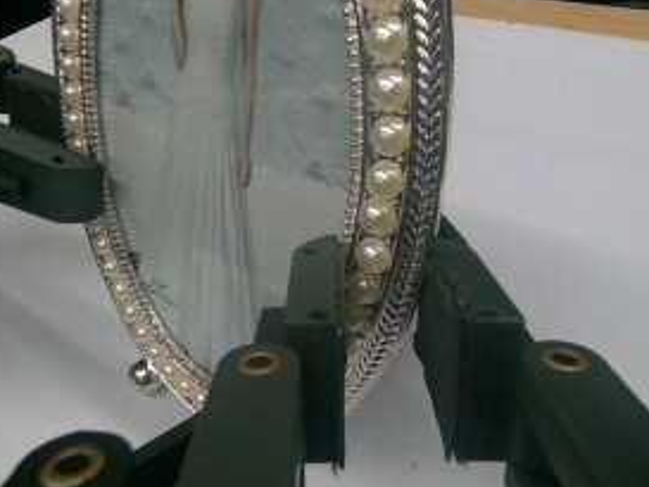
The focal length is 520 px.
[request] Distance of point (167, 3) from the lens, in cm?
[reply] 12.8
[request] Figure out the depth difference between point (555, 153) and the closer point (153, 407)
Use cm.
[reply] 7.2
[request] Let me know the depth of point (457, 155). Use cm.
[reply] 26.1
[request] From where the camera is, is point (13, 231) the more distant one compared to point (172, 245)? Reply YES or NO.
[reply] YES
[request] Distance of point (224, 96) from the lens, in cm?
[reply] 12.3
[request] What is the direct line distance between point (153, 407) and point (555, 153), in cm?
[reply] 21.3
